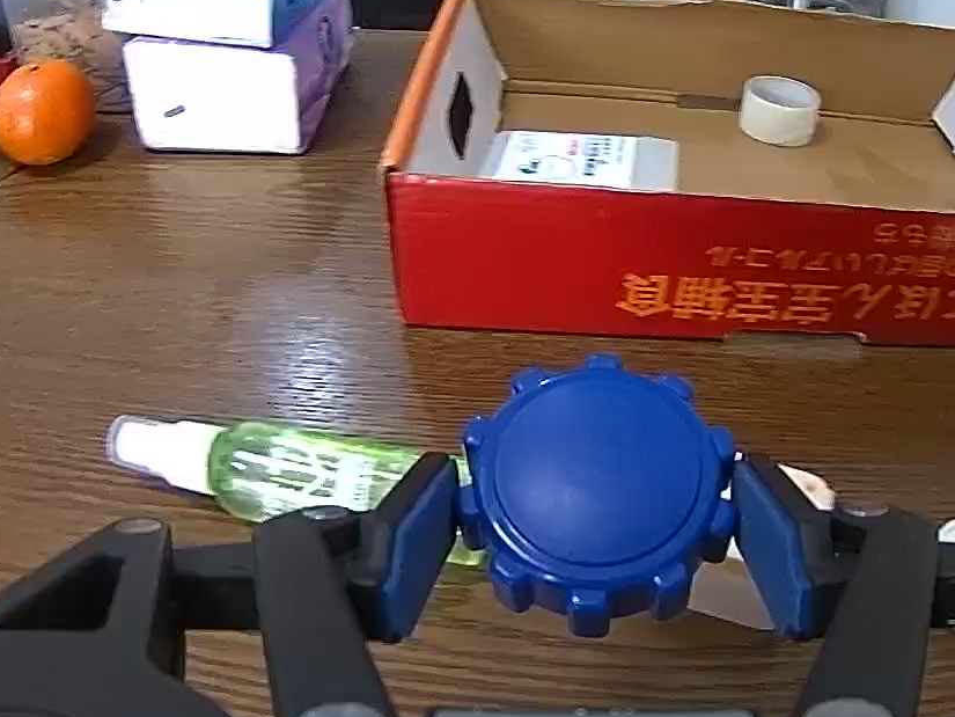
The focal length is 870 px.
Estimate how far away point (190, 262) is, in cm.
36.2
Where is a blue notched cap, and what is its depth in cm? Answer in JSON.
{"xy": [599, 474], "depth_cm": 13.7}
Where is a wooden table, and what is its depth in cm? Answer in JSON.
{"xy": [26, 323], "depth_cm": 31.6}
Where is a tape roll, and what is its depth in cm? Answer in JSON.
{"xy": [780, 109], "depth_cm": 47.9}
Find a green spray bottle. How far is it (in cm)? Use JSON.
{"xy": [292, 468], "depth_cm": 24.0}
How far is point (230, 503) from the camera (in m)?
0.243
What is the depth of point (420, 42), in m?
0.579
